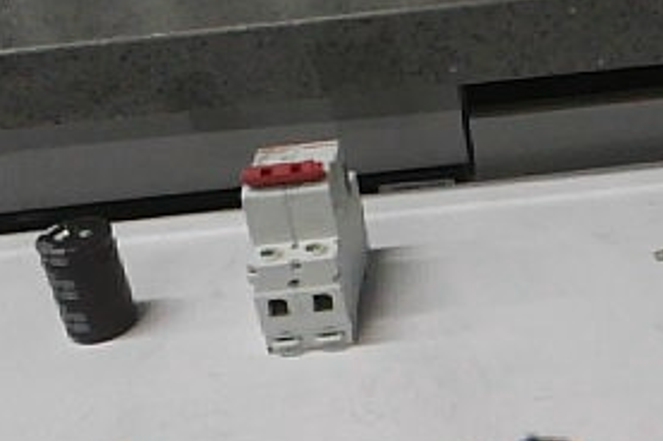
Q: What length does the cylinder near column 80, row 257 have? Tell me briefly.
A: It's about 5.1 cm long.
